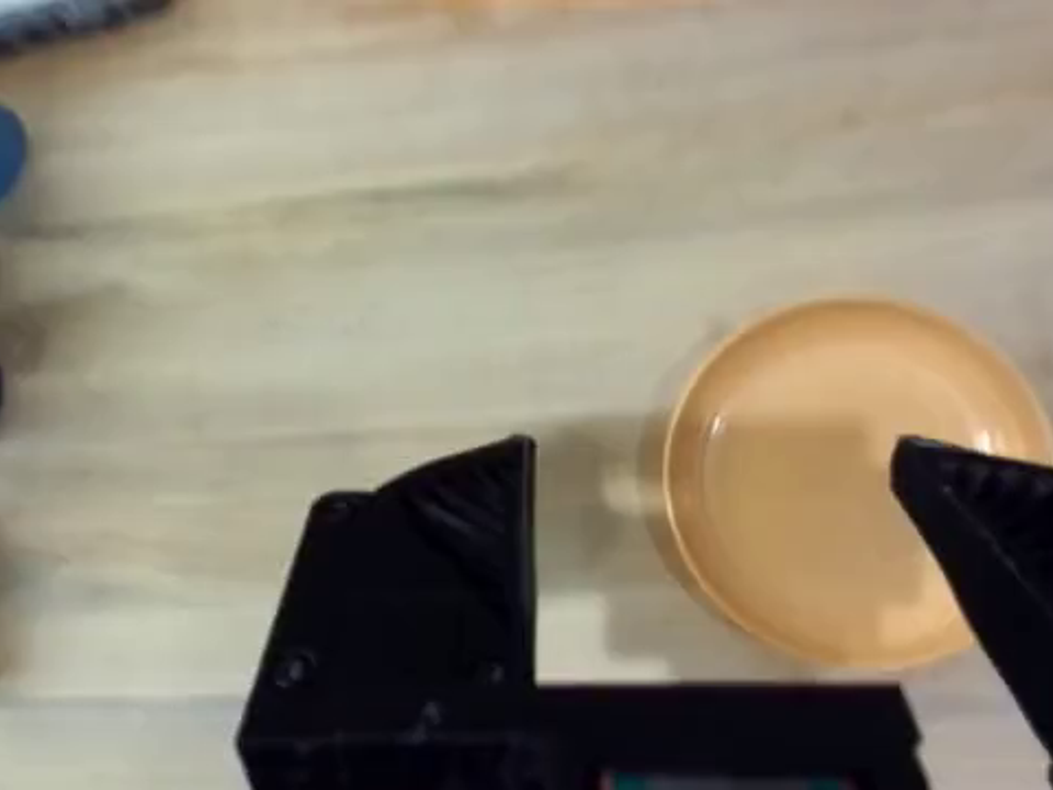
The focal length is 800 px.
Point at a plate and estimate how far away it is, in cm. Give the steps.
Position in the image: (836, 475)
Opposite edges: (765, 643), (925, 311)
Apparent size = √((925 - 765)² + (643 - 311)²) = 369 px
Physical size ≈ 17.5 cm
Distance from the camera = focal length · physical size / apparent size = 800 · 17.5 / 369 = 37.9 cm
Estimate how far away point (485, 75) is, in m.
0.45
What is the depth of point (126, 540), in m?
0.45
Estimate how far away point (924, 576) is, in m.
0.39
